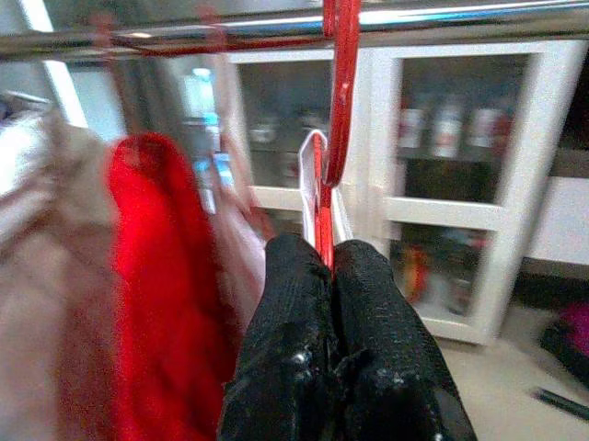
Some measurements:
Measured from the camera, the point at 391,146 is 0.843 m away.
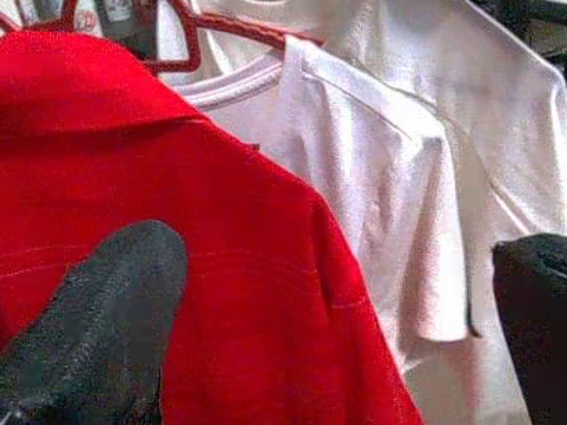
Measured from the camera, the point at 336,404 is 0.330 m away.
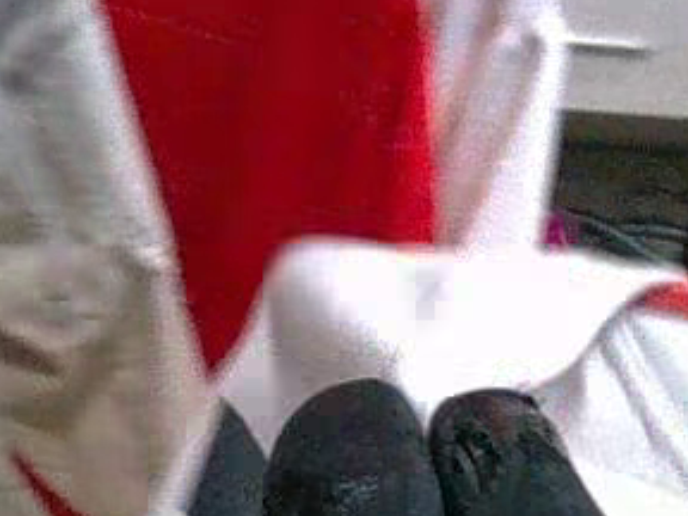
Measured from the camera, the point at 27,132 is 0.431 m away.
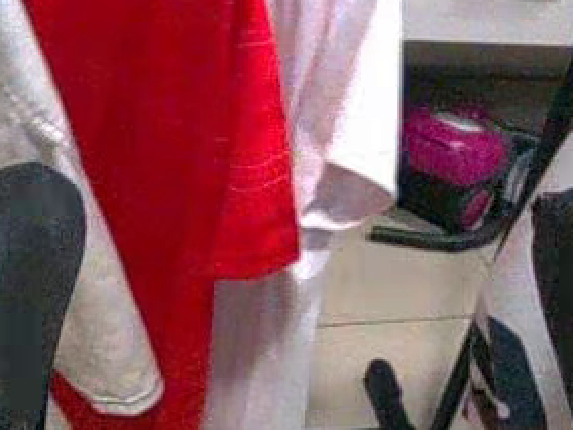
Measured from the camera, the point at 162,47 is 0.549 m away.
